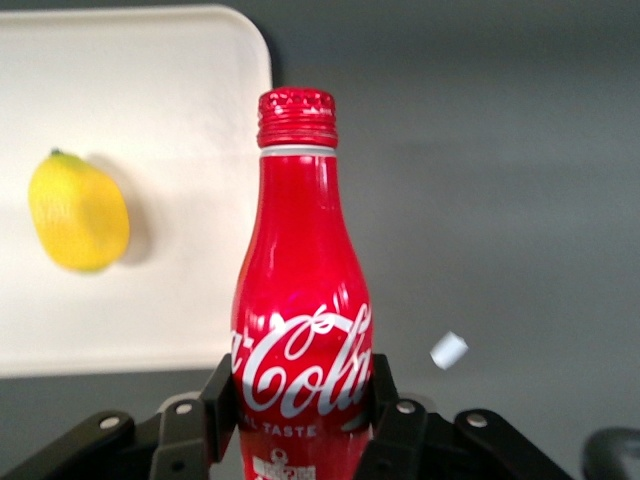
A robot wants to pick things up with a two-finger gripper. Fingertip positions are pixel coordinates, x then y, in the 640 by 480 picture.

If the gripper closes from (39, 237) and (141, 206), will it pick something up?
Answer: Yes

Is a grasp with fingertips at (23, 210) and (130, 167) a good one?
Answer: Yes

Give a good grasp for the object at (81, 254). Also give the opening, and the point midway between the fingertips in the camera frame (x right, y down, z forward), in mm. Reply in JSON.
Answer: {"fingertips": [[26, 172], [141, 243]], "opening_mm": 89, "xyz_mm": [-168, -22, 269]}

